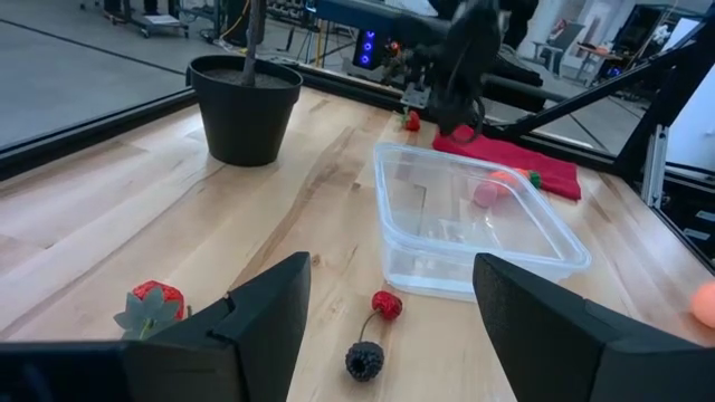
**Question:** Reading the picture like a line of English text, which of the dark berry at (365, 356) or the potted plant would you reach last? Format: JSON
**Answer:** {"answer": "the dark berry"}

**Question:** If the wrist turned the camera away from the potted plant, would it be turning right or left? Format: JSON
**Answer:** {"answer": "right"}

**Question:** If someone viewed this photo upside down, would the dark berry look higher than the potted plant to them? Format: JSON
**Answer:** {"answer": "yes"}

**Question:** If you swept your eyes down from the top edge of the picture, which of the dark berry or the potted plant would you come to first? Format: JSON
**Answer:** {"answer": "the potted plant"}

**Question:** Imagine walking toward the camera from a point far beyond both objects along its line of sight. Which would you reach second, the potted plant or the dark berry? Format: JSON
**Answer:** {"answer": "the dark berry"}

